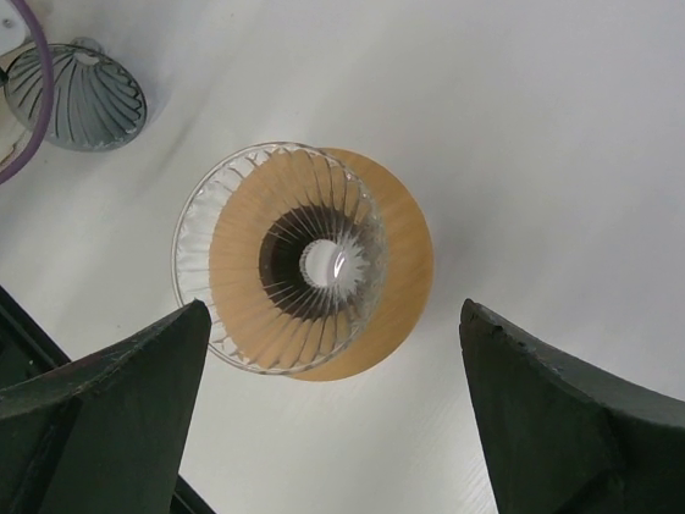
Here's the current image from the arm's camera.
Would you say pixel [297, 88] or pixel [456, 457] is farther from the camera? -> pixel [297, 88]
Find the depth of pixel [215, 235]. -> 260 mm
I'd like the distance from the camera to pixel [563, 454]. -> 81 mm
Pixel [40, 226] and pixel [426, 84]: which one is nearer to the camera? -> pixel [426, 84]
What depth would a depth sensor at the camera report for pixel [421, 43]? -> 382 mm
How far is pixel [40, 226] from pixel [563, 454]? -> 526 mm
